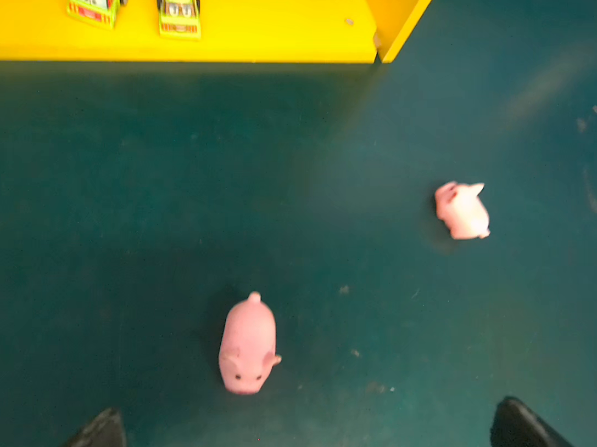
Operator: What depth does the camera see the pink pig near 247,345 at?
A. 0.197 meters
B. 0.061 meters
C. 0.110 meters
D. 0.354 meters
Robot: A
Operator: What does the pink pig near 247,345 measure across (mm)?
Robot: 30 millimeters
